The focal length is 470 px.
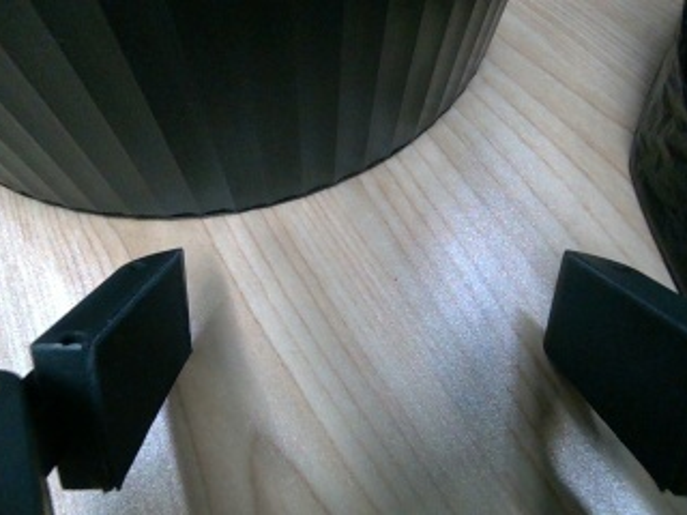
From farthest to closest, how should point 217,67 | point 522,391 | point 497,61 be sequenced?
1. point 497,61
2. point 522,391
3. point 217,67

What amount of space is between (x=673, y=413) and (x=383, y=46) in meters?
0.08

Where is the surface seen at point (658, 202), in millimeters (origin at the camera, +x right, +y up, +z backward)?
(76, 13, -116)

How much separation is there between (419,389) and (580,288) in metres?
0.04

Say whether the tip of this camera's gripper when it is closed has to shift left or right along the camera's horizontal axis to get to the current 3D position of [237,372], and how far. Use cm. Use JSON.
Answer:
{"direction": "left", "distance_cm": 2.6}

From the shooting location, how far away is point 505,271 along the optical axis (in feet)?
0.37

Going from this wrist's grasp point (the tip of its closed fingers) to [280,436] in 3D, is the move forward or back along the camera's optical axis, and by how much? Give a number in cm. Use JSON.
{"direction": "back", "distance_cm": 1.9}

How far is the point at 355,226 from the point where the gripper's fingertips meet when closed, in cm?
1.5

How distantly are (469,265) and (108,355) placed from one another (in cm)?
8.2

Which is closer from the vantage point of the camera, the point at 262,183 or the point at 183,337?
the point at 183,337

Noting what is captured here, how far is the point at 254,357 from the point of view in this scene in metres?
0.10

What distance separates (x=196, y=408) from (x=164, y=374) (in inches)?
0.89

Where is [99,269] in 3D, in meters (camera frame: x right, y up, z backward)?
(-0.059, -0.003, -0.110)

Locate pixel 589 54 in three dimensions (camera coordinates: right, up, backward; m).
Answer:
(0.077, 0.064, -0.149)

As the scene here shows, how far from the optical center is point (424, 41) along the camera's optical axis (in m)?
0.10

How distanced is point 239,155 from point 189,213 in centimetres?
2.5

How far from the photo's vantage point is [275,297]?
0.11 m

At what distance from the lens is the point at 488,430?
96 mm

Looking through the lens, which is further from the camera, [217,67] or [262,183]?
[262,183]

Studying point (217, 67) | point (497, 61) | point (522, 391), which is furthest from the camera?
point (497, 61)

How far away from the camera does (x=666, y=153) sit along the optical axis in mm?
113

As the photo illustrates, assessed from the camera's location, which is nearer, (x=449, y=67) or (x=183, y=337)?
(x=183, y=337)

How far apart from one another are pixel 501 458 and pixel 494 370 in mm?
18

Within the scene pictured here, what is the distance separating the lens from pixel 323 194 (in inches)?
4.80

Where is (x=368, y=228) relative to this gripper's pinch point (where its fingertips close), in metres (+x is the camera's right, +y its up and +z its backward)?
(0.003, 0.014, -0.005)

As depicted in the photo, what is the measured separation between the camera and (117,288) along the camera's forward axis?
0.07m

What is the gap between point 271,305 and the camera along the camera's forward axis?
0.11 metres
